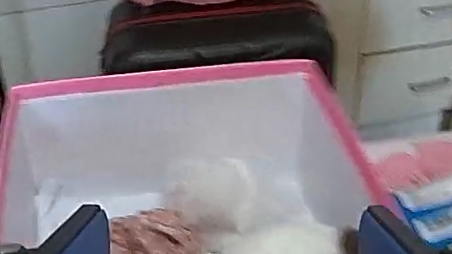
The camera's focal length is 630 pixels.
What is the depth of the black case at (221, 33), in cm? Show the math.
Actual size: about 34.5 cm
Opposite edges: (107, 30), (332, 37)
Apparent size = sqrt((332 - 107)^2 + (37 - 30)^2) = 225 px
Distance = focal length * actual size / apparent size = 630 * 34.5 / 225 = 96.6 cm
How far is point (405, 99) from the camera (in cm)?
136.5
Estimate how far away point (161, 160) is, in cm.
44.7
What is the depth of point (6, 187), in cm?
34.4
